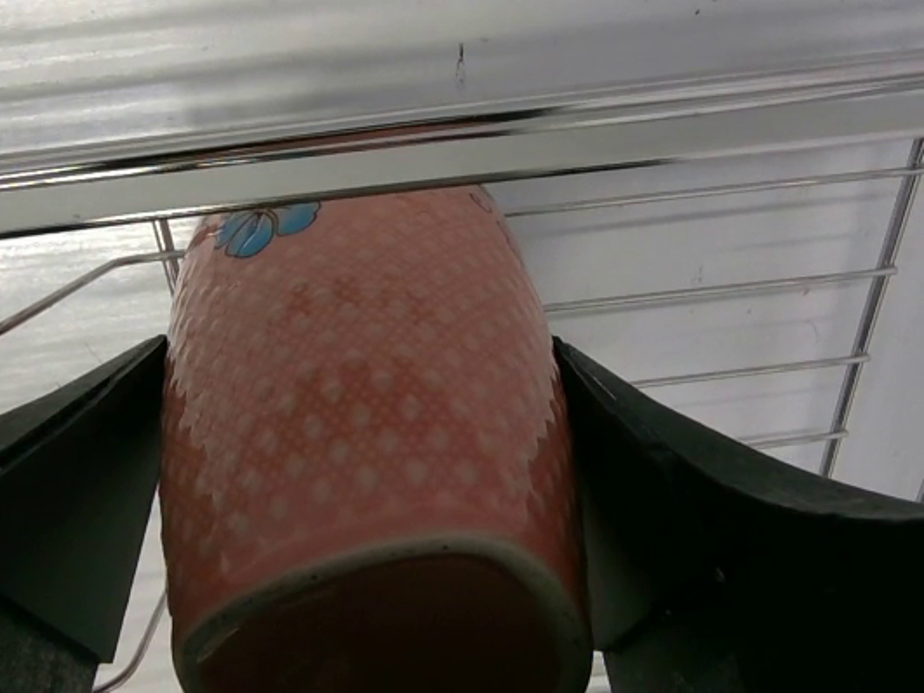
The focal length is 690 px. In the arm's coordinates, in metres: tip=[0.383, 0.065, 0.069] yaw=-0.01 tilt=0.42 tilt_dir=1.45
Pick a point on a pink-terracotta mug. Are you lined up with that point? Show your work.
Pink-terracotta mug: pixel (373, 519)
Spot straight below the gripper: (356, 356)
Offset right in the picture ≈ 0.002 m
Offset up in the picture ≈ 0.020 m, after correcting for the viewing angle (in raw pixels, the point is below the landing spot)
Picture right, in the arm's axes = (cos(yaw), sin(yaw)) = (cos(-0.01), sin(-0.01)) = (1.000, -0.010)
Picture up, in the arm's axes = (-sin(yaw), cos(yaw)) = (0.010, 1.000)
Move = offset right × picture right + offset up × picture up = 0.002 × (1.000, -0.010) + 0.020 × (0.010, 1.000) = (0.002, 0.020) m
Target = tip + move = (0.383, 0.065) + (0.002, 0.020) = (0.385, 0.085) m
Length of the move = √(0.002² + 0.020²) = 0.02010 m
Lined up (within 0.02 m)? 0.02010 ≥ 0.02, so no
